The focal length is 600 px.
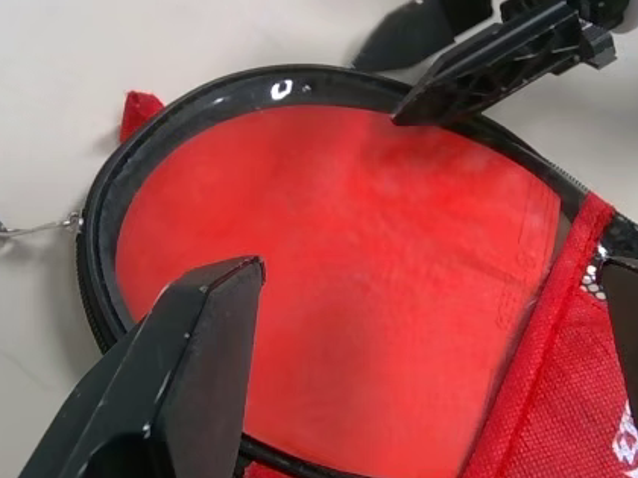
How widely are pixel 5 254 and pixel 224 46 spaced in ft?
0.435

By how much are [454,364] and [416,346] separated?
0.014 meters

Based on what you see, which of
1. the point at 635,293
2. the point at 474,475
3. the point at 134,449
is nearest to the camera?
the point at 134,449

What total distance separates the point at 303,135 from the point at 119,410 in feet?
0.598

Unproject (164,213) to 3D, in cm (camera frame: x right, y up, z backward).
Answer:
(-5.0, 0.9, -20.3)

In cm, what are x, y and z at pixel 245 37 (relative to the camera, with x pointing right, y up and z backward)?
(-3.4, 9.6, -28.6)

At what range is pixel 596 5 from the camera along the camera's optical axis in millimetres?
197

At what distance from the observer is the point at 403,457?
17.6 centimetres

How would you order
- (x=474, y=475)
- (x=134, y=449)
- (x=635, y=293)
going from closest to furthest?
(x=134, y=449) < (x=635, y=293) < (x=474, y=475)

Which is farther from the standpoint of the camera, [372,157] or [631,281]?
[372,157]

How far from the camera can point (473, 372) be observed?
19.5cm

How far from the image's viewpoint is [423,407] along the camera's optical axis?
186 mm

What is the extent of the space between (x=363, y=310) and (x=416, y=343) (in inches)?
0.82

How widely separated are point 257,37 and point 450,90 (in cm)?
11.4

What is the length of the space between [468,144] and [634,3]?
3.17 inches

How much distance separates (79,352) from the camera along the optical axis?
0.629 feet

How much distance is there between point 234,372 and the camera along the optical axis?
8.6 cm

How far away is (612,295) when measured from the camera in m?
0.096

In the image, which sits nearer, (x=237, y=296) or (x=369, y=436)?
(x=237, y=296)

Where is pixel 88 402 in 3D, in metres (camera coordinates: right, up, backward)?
(-0.024, -0.017, -0.066)

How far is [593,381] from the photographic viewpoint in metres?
0.193

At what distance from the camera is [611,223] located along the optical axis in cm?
22.8
